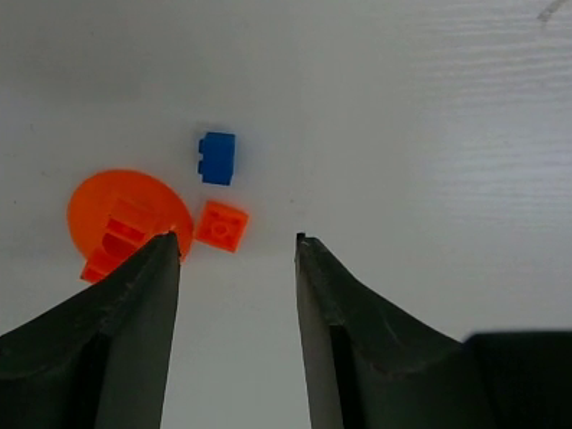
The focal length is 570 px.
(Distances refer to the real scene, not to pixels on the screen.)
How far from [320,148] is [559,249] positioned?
9.3 cm

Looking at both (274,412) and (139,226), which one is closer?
(139,226)

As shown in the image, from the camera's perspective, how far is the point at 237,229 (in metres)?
0.203

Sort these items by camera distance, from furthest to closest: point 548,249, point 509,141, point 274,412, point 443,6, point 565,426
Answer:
point 274,412
point 548,249
point 509,141
point 443,6
point 565,426

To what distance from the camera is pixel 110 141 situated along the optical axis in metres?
0.190

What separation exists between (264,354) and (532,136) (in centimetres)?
13.4

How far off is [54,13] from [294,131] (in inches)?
3.31

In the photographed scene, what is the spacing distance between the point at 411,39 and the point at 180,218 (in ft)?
0.325

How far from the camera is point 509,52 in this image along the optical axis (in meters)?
0.168

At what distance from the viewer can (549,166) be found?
7.35 inches

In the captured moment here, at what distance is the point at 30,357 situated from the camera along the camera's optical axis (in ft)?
0.229

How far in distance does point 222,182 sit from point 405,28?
7.6cm

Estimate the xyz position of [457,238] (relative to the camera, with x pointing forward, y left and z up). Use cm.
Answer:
(20.3, -6.0, -0.8)

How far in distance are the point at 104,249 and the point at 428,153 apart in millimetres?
117

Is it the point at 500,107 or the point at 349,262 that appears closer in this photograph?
the point at 500,107

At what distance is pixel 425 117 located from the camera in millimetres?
180

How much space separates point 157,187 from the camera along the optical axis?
0.198 metres

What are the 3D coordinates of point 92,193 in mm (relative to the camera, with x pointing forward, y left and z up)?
(200, 69, 8)

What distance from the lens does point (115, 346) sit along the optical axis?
0.282 feet

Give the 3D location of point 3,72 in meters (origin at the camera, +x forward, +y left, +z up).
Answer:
(0.178, 0.093, 0.047)

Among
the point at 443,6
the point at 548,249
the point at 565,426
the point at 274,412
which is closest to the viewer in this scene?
the point at 565,426

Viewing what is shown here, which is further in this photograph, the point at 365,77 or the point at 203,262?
the point at 203,262

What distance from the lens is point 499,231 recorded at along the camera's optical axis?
201mm
